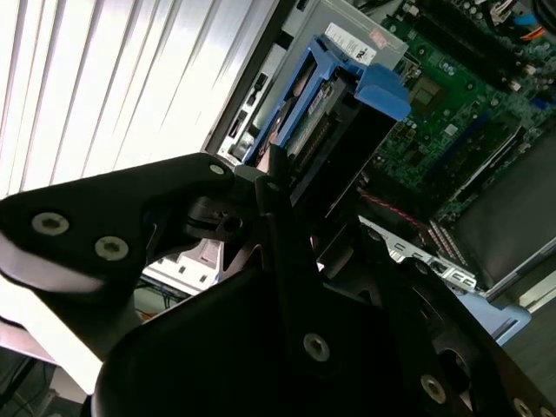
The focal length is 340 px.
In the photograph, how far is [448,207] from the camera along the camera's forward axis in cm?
48.9

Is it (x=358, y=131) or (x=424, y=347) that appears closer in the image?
(x=424, y=347)

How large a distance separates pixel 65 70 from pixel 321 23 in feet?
1.15

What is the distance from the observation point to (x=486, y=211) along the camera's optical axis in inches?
17.89

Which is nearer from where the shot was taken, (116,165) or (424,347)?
(424,347)

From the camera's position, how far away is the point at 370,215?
0.33 metres

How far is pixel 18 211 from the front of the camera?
6.7cm

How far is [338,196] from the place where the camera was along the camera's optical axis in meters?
0.14

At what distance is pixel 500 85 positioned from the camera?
1.307ft

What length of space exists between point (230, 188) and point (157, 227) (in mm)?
26

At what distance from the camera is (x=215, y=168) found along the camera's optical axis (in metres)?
0.11

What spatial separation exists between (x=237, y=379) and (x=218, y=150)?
0.26 metres

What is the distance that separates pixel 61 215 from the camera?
71 millimetres

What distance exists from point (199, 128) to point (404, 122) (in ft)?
0.87

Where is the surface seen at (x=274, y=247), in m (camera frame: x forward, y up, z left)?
(0.086, -0.010, 0.000)

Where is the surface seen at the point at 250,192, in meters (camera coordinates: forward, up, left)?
(0.114, 0.005, 0.009)

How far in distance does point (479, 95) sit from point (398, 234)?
0.715 feet

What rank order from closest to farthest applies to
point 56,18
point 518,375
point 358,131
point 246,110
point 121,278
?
point 121,278
point 518,375
point 358,131
point 246,110
point 56,18

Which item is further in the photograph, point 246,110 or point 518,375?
point 246,110

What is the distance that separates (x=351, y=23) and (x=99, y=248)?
25.3 centimetres

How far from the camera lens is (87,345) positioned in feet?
0.20

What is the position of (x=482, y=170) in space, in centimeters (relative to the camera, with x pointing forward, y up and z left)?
(38.4, 4.0, -23.1)

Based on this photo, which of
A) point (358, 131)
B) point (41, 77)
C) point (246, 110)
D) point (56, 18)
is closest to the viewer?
point (358, 131)
